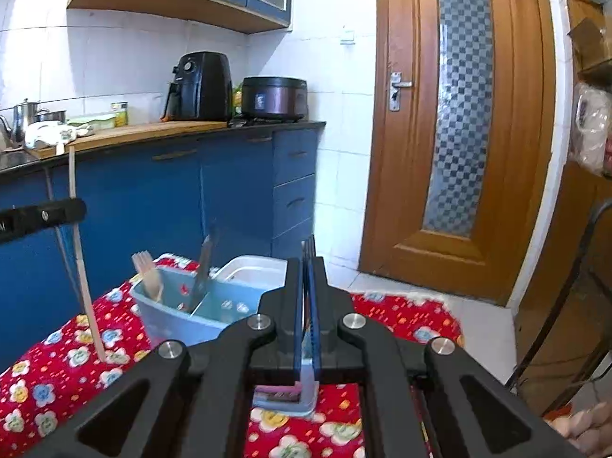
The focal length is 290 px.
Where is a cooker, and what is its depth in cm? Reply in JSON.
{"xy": [273, 97], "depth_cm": 122.5}
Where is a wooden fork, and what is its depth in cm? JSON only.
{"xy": [146, 270], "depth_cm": 26.9}
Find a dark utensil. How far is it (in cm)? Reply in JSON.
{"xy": [206, 266], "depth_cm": 27.0}
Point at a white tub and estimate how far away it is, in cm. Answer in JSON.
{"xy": [250, 267], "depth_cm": 42.7}
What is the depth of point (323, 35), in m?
1.34
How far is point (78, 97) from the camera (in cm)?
81.9
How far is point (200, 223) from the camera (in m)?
0.90
